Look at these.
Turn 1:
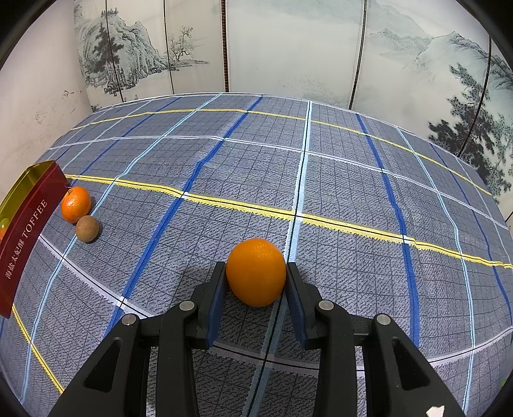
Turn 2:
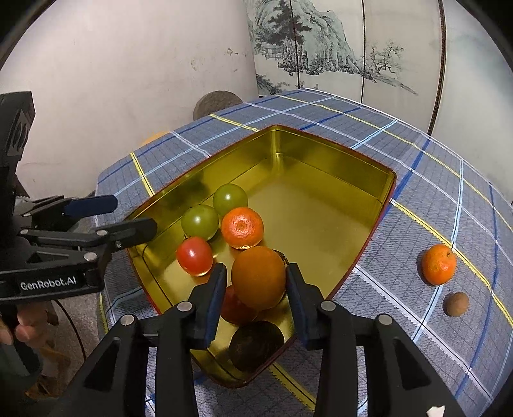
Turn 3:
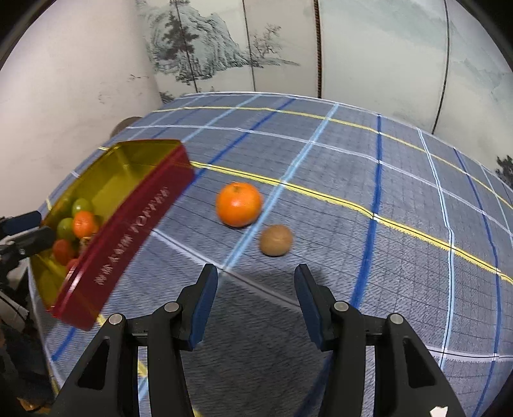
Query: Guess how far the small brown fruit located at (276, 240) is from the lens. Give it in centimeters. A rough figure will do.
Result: approx. 14 cm
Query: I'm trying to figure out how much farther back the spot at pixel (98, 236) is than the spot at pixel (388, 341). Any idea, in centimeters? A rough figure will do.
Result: approx. 8 cm
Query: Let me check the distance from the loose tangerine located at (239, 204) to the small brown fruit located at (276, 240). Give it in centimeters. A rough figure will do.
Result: approx. 4 cm
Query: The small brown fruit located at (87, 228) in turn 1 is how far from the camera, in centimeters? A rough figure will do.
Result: approx. 13 cm
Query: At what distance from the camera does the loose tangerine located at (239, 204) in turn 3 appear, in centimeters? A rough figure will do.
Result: approx. 16 cm
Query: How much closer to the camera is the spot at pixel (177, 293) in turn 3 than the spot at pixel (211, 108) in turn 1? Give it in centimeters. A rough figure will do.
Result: 18 cm
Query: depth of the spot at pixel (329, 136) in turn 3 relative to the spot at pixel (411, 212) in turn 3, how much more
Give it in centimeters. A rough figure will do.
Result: approx. 11 cm
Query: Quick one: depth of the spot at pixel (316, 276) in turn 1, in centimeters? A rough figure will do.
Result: approx. 13 cm
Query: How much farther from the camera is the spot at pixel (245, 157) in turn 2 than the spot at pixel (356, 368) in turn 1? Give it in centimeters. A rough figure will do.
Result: 20 cm
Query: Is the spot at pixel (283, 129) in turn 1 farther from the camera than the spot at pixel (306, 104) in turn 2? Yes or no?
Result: no
